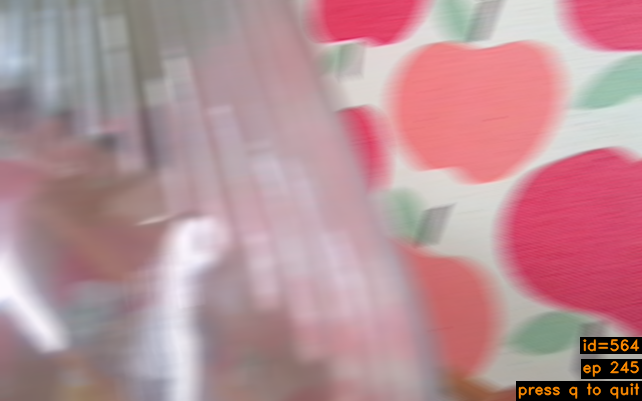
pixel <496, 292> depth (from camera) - 572mm
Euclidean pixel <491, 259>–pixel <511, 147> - 101mm
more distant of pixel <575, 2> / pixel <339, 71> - Pixel <339, 71>
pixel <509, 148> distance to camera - 578mm
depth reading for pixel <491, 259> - 579mm
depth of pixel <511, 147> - 576mm
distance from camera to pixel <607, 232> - 511mm
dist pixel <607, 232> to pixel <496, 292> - 106mm
